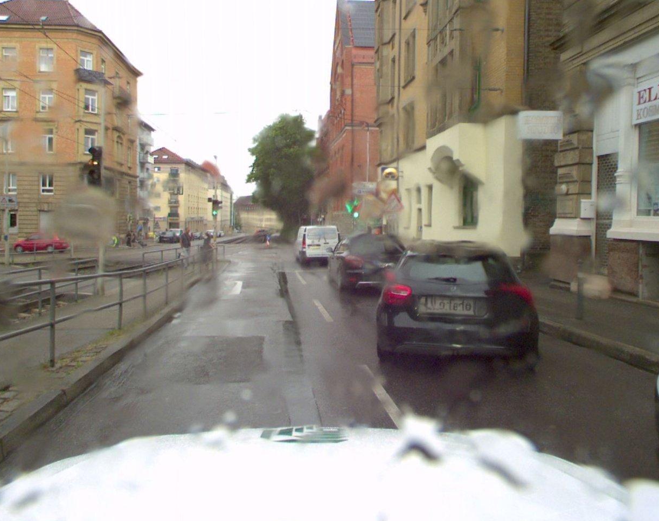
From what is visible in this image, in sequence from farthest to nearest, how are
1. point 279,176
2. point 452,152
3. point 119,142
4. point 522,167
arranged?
point 279,176 > point 119,142 > point 452,152 > point 522,167

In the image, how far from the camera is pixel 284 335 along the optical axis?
7845 millimetres

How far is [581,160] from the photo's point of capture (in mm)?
11299

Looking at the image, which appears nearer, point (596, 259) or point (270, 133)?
point (596, 259)

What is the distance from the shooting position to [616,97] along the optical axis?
10.6 meters

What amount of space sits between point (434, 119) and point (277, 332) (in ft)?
43.9

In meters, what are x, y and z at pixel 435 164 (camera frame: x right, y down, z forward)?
(3.80, -3.45, 19.06)

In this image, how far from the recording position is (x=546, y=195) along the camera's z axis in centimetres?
1536

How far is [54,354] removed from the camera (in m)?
5.31

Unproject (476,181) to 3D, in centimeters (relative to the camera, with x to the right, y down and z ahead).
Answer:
(462, -252, 1687)

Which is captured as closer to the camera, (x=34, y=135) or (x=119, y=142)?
(x=34, y=135)

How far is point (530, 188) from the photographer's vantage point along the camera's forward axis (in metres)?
15.3

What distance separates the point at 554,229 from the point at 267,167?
227 ft

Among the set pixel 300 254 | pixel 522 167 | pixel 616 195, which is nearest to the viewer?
pixel 616 195

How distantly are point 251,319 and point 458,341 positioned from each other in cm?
453

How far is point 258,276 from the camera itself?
18.9 metres

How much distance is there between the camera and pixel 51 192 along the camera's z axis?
1775 inches

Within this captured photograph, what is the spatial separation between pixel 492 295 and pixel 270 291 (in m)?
8.67

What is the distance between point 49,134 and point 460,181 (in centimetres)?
4019

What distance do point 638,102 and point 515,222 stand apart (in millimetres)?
5813

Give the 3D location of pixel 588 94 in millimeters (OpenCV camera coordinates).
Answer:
(5400, -3464, 11174)

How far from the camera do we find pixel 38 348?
648cm

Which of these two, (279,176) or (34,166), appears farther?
(279,176)
